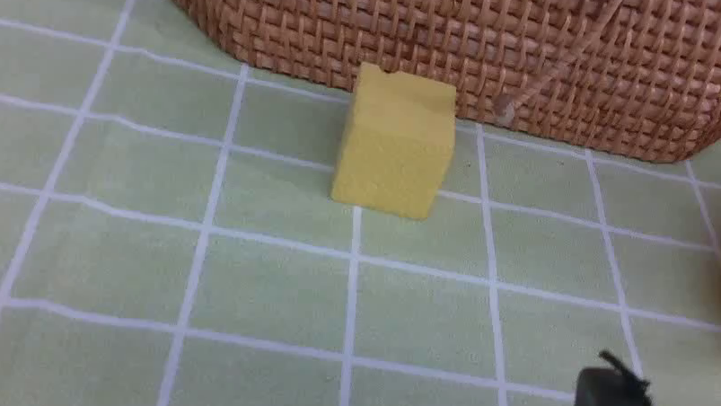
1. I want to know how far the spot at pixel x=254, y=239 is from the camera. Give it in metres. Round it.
0.25 metres
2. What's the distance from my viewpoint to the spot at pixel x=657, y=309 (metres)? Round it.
0.28 metres
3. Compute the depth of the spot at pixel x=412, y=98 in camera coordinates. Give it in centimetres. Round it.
27 centimetres
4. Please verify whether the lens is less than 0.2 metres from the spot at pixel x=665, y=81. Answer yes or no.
No
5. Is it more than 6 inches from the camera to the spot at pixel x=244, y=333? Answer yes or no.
Yes
